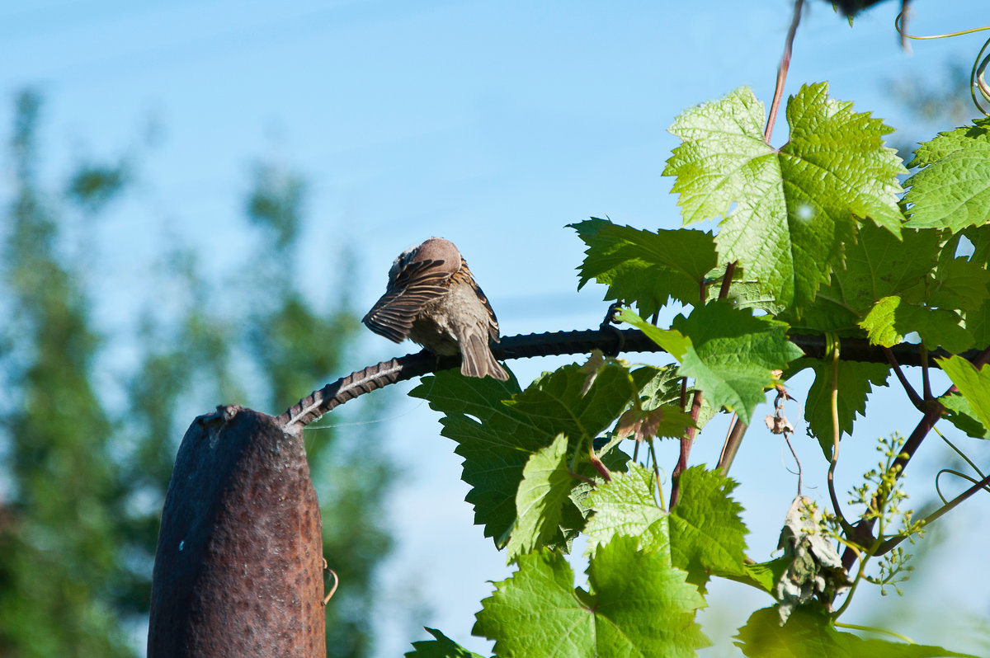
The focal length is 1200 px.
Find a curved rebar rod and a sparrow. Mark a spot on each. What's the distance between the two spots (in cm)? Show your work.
Curved rebar rod: at (544, 346), depth ≈ 80.9 cm
Sparrow: at (439, 307), depth ≈ 92.8 cm
Gap in the image plane ≈ 8.1 cm
Depth gap = 92.8 - 80.9 = 11.9 cm
Straight-line distance = √(gap in the image plane² + depth gap²) = √(8.1² + 11.9²) = 14.4 cm
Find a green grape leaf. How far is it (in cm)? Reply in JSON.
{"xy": [785, 184], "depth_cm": 72.6}
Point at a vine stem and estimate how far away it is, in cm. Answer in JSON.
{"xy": [698, 401], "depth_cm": 76.2}
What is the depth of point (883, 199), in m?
0.705
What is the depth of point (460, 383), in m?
0.805
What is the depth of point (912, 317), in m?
0.769
